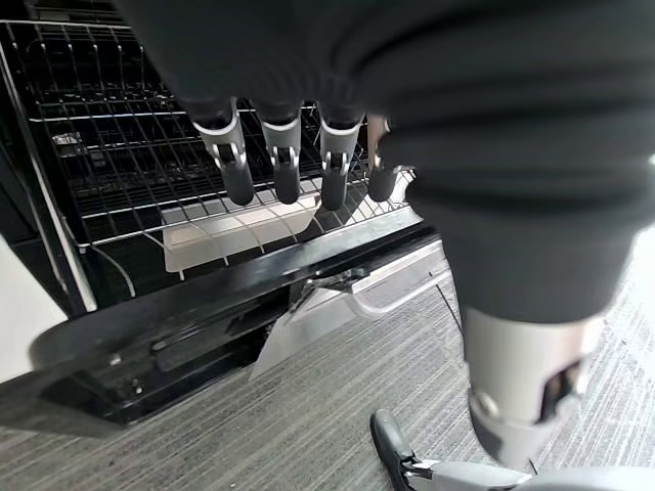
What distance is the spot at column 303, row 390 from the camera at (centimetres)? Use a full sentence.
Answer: The camera depth at the spot at column 303, row 390 is 72.9 centimetres.
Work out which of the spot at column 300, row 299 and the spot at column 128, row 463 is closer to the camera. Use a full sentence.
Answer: Of the spot at column 300, row 299 and the spot at column 128, row 463, nearest the camera position is the spot at column 300, row 299.
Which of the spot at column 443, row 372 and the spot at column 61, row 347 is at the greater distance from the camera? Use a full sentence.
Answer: Of the pair the spot at column 443, row 372 and the spot at column 61, row 347, the one farther out is the spot at column 443, row 372.
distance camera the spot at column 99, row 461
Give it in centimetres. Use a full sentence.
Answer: The distance between the lens and the spot at column 99, row 461 is 54.3 centimetres.
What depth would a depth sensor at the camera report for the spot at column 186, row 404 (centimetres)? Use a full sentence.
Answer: The camera is separated from the spot at column 186, row 404 by 62.8 centimetres.
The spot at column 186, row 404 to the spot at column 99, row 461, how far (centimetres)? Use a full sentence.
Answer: The spot at column 186, row 404 and the spot at column 99, row 461 are 15.1 centimetres apart.
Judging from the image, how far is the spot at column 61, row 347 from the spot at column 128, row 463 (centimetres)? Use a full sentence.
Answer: Measured point to point, the spot at column 61, row 347 and the spot at column 128, row 463 are 59.8 centimetres apart.
